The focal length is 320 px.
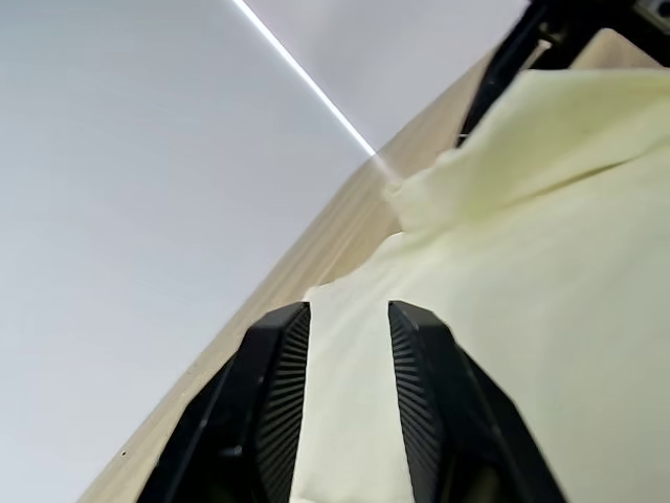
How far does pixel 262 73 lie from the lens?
820 mm

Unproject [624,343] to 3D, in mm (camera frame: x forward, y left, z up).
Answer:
(130, -117, -30)

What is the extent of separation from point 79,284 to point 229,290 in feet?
0.831

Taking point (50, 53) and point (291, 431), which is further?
point (50, 53)

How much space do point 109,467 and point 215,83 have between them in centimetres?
80.1

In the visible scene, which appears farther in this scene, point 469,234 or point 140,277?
point 140,277

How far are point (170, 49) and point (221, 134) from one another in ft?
0.669

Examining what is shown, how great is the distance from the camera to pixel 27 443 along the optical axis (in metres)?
0.469

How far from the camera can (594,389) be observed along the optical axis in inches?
4.82

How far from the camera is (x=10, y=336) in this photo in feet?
1.576

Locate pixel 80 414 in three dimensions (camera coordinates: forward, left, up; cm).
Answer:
(51.4, 42.2, -23.5)

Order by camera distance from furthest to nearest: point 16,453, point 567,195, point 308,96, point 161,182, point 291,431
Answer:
point 308,96
point 161,182
point 16,453
point 567,195
point 291,431

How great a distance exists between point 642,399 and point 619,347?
0.023 m

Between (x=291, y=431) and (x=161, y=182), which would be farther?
(x=161, y=182)

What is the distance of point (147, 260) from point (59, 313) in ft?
0.512

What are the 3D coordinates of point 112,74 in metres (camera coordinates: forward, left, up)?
(0.634, 0.456, 0.392)

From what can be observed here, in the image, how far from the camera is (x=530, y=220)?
0.702 ft

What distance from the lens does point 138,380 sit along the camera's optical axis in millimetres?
567

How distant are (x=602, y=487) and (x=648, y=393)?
39 millimetres

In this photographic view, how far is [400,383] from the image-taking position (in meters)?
0.080

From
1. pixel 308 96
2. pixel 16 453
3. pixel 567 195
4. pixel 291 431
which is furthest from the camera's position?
pixel 308 96

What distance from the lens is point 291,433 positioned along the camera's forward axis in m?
0.070

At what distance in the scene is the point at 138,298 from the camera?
58.8cm
